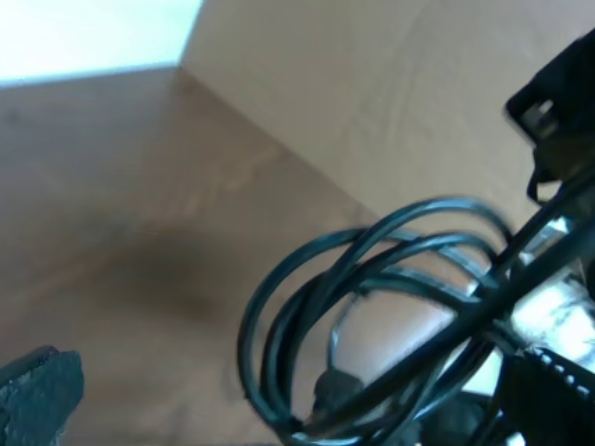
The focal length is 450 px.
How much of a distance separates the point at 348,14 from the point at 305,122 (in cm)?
23.3

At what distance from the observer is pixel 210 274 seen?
24.16 inches

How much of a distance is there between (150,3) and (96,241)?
524 mm

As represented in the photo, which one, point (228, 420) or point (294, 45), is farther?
point (294, 45)

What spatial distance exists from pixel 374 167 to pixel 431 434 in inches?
25.22

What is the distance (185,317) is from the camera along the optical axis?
1.782 ft

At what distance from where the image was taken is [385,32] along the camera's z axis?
85.1 centimetres

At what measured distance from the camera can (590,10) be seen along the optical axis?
2.374 feet

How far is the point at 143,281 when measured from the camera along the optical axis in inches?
21.66

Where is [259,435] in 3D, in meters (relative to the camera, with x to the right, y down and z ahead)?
(-0.041, 0.225, 0.480)

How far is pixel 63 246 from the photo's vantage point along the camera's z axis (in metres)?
0.530

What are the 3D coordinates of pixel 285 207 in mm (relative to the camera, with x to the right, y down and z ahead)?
(-22, -29, 832)

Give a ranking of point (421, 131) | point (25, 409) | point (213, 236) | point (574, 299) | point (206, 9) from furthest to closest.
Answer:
1. point (206, 9)
2. point (421, 131)
3. point (213, 236)
4. point (574, 299)
5. point (25, 409)

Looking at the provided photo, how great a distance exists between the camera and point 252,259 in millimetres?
681

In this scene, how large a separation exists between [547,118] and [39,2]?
0.715 meters

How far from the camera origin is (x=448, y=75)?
2.751 ft

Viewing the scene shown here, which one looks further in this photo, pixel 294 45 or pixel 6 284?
pixel 294 45

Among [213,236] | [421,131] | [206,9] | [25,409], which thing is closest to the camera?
[25,409]

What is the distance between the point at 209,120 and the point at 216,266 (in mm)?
409

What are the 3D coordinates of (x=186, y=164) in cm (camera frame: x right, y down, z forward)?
(-19.0, -10.0, 77.2)

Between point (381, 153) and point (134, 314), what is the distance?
615mm

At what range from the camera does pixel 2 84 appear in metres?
0.687
